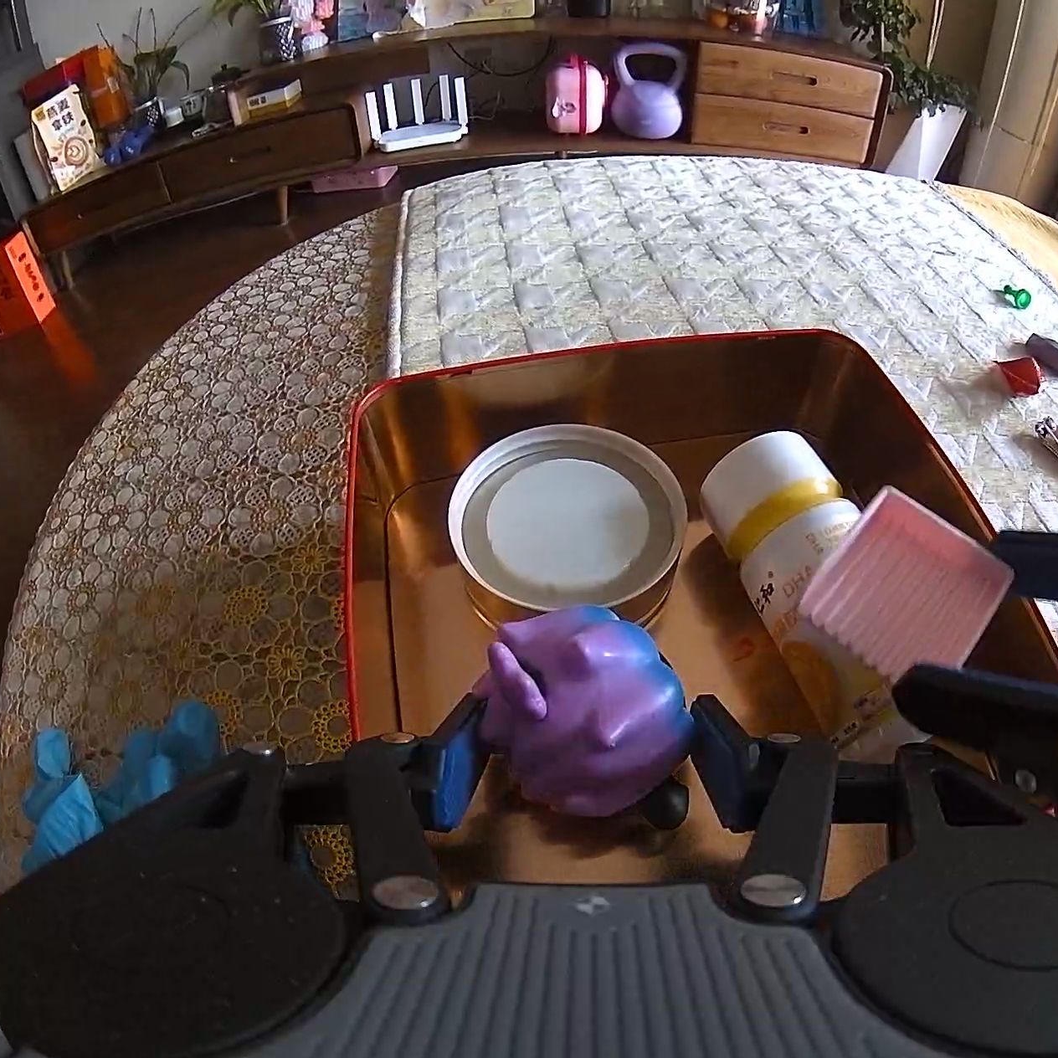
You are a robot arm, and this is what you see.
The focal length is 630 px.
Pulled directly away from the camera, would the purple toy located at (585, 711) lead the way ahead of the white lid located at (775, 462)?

No.

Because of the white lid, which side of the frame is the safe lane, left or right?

Left.

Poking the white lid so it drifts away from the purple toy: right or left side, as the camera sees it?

Left.

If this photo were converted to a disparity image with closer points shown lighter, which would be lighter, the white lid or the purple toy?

The purple toy.

